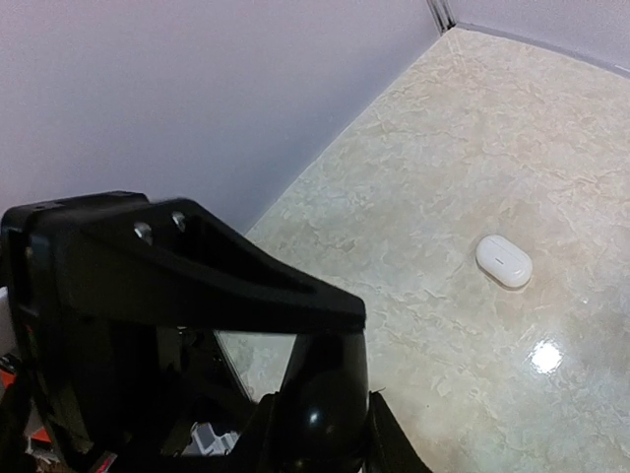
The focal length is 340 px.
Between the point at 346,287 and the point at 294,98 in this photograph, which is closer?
the point at 346,287

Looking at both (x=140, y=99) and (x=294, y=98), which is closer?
(x=140, y=99)

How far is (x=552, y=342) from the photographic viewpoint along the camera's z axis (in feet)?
0.85

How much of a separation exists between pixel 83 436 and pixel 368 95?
0.65m

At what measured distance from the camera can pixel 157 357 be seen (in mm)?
115

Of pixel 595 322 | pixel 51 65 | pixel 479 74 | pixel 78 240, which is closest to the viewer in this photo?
pixel 78 240

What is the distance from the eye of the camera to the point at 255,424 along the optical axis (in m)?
0.07

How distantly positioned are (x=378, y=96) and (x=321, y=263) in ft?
1.18

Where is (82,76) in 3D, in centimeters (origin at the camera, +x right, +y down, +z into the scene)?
(-31.5, -21.4, 34.1)

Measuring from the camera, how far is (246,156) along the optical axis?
0.55 meters

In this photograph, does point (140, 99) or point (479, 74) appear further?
point (479, 74)

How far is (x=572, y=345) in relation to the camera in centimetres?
24.5

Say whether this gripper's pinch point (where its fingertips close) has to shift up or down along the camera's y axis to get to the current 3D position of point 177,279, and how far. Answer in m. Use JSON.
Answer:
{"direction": "up", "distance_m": 0.043}

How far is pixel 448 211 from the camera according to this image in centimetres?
38.8

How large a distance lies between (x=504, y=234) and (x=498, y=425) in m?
0.20

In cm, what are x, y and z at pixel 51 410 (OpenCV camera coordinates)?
(-8.5, 5.6, 7.4)

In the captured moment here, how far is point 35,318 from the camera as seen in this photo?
6.6 cm

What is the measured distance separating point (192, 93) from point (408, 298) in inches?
16.11

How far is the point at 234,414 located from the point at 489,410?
0.27 metres

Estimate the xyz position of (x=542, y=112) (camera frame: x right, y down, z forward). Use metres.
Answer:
(0.311, -0.168, 0.368)

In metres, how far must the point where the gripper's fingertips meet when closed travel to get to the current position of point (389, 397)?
0.27

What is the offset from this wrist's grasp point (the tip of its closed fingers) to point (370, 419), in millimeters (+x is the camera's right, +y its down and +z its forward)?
(13, -4, -14)

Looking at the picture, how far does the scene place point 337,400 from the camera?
0.237 ft

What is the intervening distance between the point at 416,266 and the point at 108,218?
35.1cm

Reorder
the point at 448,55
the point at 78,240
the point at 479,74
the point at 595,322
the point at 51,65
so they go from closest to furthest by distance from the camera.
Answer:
the point at 78,240 → the point at 595,322 → the point at 51,65 → the point at 479,74 → the point at 448,55

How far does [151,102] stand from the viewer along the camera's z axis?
41.9 cm

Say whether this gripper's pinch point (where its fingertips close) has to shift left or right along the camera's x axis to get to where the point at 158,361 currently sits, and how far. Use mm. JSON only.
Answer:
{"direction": "left", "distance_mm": 63}
